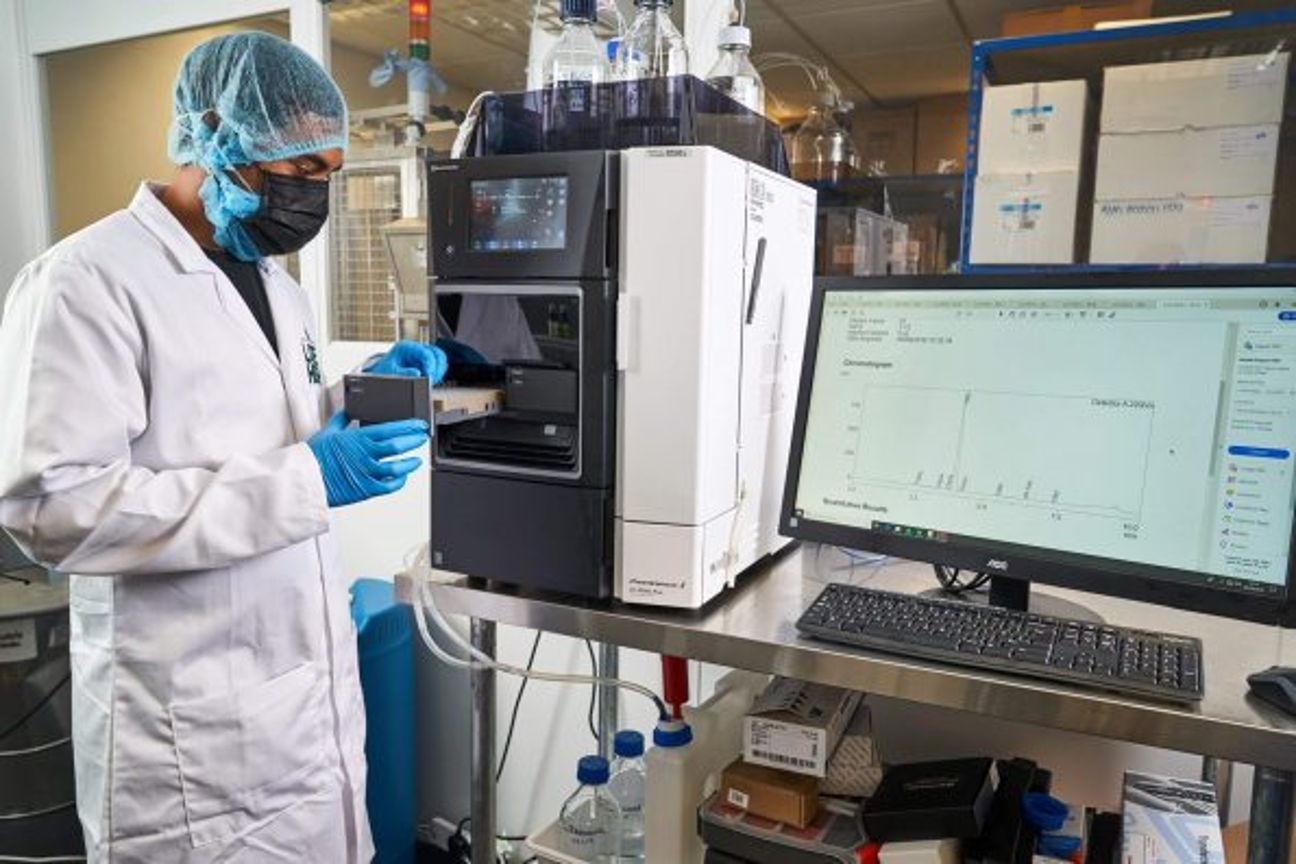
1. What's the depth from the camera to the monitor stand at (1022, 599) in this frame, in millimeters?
The monitor stand at (1022, 599) sits about 1443mm away.
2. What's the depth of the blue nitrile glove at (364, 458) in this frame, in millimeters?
The blue nitrile glove at (364, 458) sits about 1534mm away.
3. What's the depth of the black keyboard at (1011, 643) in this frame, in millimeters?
The black keyboard at (1011, 643) sits about 1301mm away.
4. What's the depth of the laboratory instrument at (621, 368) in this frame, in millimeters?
The laboratory instrument at (621, 368) sits about 1409mm away.
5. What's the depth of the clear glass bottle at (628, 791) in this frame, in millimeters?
The clear glass bottle at (628, 791) sits about 1836mm away.
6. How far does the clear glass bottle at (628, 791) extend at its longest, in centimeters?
I'd say 21.0cm.
